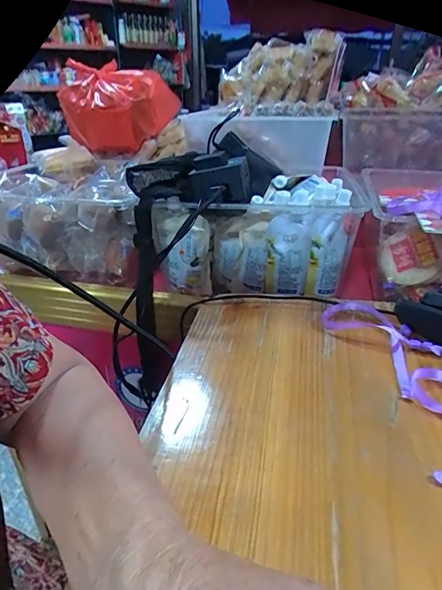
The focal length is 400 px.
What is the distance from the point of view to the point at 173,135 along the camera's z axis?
85.2 cm

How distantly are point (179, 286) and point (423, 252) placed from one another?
330 mm

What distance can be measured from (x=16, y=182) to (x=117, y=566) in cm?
65.7

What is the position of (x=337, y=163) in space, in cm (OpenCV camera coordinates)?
(21.8, -24.6, 75.8)

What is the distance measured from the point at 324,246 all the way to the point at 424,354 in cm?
19.6

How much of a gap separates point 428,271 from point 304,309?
0.16 metres

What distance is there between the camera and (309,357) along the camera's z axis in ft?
1.24

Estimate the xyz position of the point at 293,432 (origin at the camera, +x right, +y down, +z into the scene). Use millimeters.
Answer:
(53, 102, 298)

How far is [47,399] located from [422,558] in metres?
0.24

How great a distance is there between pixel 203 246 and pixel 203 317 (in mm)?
130

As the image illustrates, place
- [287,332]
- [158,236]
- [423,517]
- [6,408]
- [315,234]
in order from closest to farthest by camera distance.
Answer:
[423,517]
[6,408]
[287,332]
[315,234]
[158,236]

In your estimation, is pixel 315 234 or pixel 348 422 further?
pixel 315 234

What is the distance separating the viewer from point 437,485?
0.26 metres

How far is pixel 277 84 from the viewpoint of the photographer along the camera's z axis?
1.00 meters

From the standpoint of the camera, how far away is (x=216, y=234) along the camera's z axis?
22.21 inches

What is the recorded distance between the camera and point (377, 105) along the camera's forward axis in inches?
39.52

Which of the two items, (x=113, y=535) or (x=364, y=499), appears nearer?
(x=113, y=535)

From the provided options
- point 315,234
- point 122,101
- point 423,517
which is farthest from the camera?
point 122,101

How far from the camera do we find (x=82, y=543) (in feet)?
0.59

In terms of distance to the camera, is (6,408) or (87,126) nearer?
(6,408)

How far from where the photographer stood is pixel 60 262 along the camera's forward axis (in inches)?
25.77

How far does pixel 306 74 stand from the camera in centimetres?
101.3

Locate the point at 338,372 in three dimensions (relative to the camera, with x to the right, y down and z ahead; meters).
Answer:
(0.104, 0.068, 0.355)
